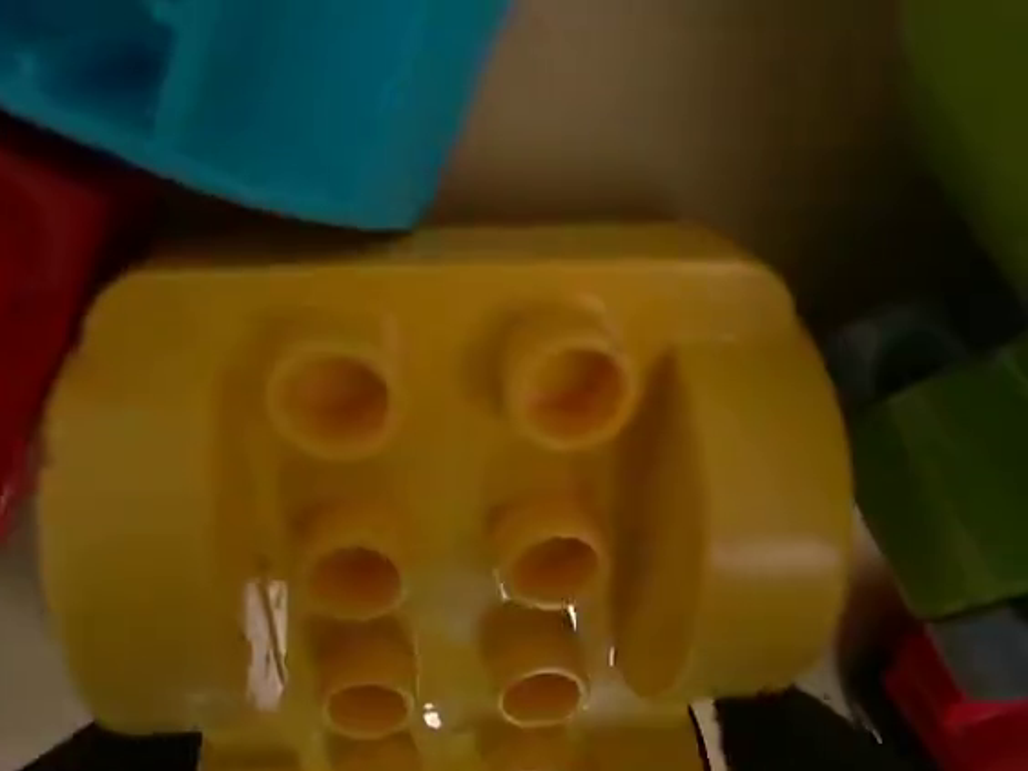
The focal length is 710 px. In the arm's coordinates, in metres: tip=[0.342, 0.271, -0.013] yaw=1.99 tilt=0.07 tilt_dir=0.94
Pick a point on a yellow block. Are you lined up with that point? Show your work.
Yellow block: at (445, 365)
Where the gripper would land: (464, 702)
Error right in the image ≈ -0.002 m
Error up in the image ≈ 0.055 m
Image right, in the arm's axes = (cos(yaw), sin(yaw)) = (cos(1.99), sin(1.99)) = (-0.407, 0.913)
Image up, in the arm's axes = (-sin(yaw), cos(yaw)) = (-0.913, -0.407)
Move = error right · image right + error up · image up = -0.002 · (-0.407, 0.913) + 0.055 · (-0.913, -0.407) = (-0.049, -0.024) m
New position = tip + move = (0.342, 0.271) + (-0.049, -0.024) = (0.293, 0.247) m
Length of the move = √((-0.049)² + (-0.024)²) = 0.055 m
Lined up (within 0.02 m)? 0.055 ≥ 0.02, so no
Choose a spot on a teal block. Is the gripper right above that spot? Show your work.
Teal block: at (338, 93)
Where the gripper would land: (464, 702)
Error right in the image ≈ -0.008 m
Error up in the image ≈ 0.075 m
Image right, in the arm's axes = (cos(yaw), sin(yaw)) = (cos(1.99), sin(1.99)) = (-0.407, 0.913)
Image up, in the arm's axes = (-sin(yaw), cos(yaw)) = (-0.913, -0.407)
Move = error right · image right + error up · image up = -0.008 · (-0.407, 0.913) + 0.075 · (-0.913, -0.407) = (-0.065, -0.038) m
New position = tip + move = (0.342, 0.271) + (-0.065, -0.038) = (0.277, 0.233) m
Length of the move = √((-0.065)² + (-0.038)²) = 0.075 m
Lined up (within 0.02 m)? 0.075 ≥ 0.02, so no
